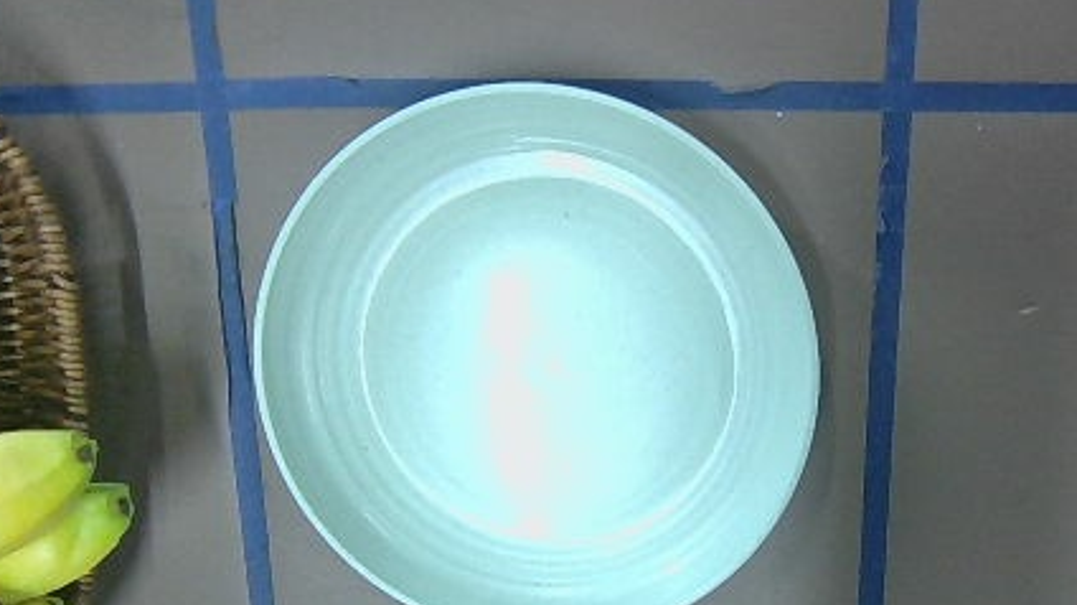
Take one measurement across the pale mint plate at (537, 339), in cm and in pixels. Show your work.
Physical size ≈ 19.6 cm
Edge pixels: (255, 362), (816, 362)
Size in pixels = 816 - 255 = 561 px
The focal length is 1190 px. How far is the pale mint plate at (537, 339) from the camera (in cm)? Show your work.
Depth = focal length · physical size / size in pixels = 1190 · 19.6 / 561 = 41.6 cm
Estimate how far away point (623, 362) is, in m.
0.43
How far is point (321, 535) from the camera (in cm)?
45.9
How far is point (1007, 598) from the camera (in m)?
0.46
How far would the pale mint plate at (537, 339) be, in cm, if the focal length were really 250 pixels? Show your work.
Depth = focal length · physical size / size in pixels = 250 · 19.6 / 561 = 8.7 cm
